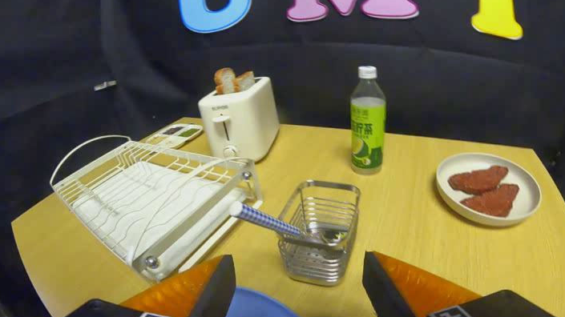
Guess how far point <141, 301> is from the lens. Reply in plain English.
Point <141, 301> sits 86 mm from the camera.

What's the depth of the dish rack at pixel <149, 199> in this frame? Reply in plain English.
The distance from the camera to the dish rack at pixel <149, 199> comes out to 480 mm.

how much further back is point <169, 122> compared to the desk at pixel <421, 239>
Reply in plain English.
Subtracting the depth of the desk at pixel <421, 239> from that of point <169, 122> gives 715 mm.

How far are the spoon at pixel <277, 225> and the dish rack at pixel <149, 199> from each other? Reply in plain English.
Going straight from the spoon at pixel <277, 225> to the dish rack at pixel <149, 199> covers 352 mm.

